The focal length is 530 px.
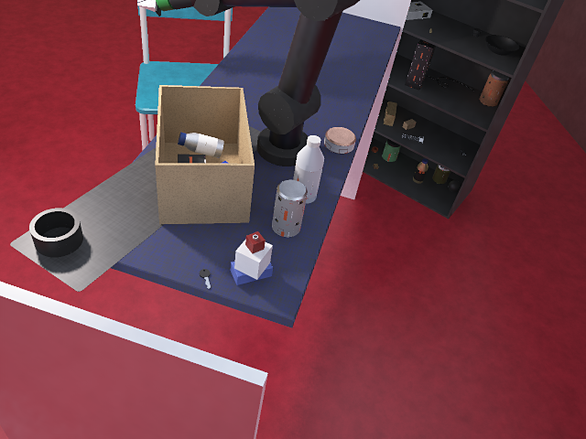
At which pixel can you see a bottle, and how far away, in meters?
(201, 144), 1.230 meters

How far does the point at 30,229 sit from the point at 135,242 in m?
0.20

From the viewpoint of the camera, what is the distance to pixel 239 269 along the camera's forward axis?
42.17 inches

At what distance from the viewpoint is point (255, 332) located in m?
2.10

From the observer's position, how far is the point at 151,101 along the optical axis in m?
2.32

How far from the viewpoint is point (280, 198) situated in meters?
1.12

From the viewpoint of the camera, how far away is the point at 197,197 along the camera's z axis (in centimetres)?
113.6

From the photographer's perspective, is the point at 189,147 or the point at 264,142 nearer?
the point at 189,147

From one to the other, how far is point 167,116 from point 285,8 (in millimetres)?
980

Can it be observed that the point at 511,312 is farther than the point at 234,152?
Yes

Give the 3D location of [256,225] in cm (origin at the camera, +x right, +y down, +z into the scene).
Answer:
(-8.3, 1.4, 121.3)

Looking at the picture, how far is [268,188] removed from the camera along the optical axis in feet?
4.29

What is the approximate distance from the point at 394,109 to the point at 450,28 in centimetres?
49.7

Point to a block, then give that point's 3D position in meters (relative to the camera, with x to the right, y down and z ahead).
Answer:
[253,261], at (-0.078, 0.081, 1.033)

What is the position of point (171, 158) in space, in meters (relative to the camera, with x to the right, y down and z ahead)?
(-0.307, -0.154, 1.337)

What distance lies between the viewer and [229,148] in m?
1.40

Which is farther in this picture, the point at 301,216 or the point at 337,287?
the point at 337,287

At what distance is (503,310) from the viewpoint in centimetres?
233.5

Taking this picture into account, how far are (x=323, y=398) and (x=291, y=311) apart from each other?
100.2 cm
